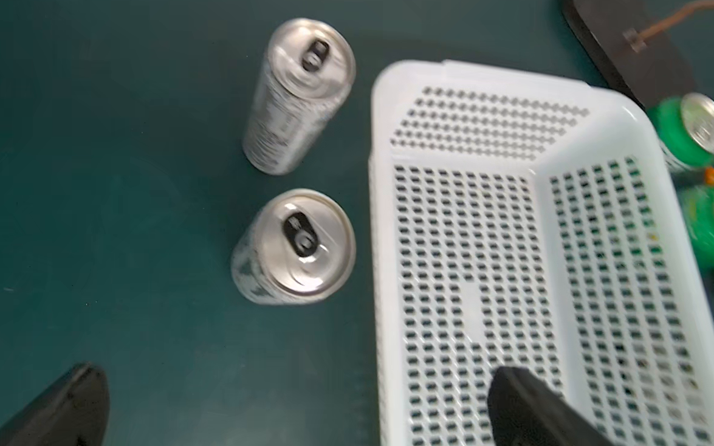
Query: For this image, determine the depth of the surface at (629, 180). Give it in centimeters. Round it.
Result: 38
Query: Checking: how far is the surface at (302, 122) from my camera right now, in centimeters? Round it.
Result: 26
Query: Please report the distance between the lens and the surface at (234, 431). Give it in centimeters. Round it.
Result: 32
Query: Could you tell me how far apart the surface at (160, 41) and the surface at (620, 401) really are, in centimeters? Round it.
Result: 49
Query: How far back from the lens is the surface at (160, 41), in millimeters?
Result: 337
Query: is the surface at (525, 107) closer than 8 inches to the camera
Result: No.
